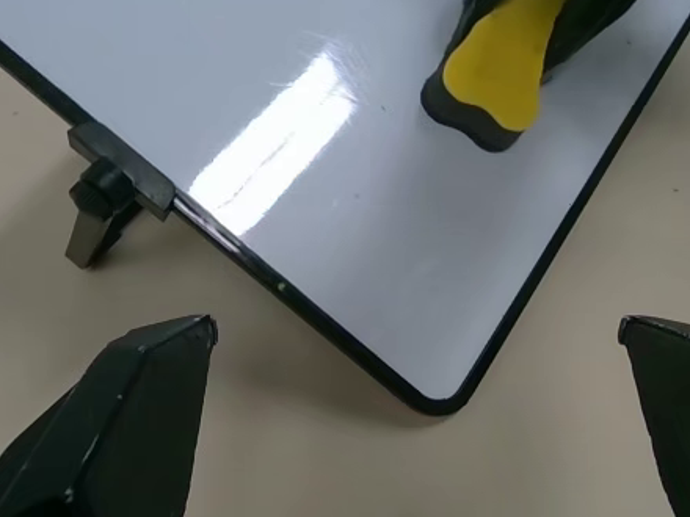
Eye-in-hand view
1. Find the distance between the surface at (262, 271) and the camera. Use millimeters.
164
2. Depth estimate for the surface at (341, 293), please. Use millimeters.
170
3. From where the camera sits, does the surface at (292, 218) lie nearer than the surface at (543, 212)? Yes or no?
yes
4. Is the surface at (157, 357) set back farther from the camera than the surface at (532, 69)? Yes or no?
no
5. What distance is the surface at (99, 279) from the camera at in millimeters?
209
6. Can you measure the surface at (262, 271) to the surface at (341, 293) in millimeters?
22
